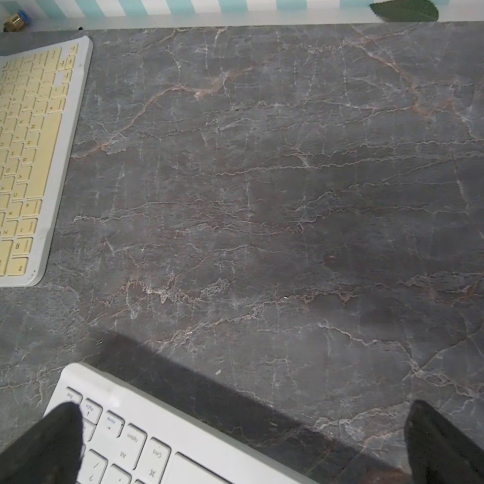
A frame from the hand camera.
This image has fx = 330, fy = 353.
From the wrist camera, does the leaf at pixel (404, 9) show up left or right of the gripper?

Going by the photo, right.

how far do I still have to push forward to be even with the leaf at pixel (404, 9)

28.0 cm ahead.

